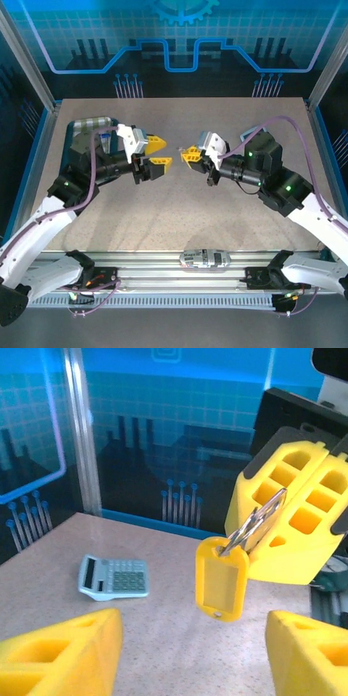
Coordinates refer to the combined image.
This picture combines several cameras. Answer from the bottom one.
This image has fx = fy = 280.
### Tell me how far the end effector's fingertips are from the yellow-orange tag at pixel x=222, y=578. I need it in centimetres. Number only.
2.5

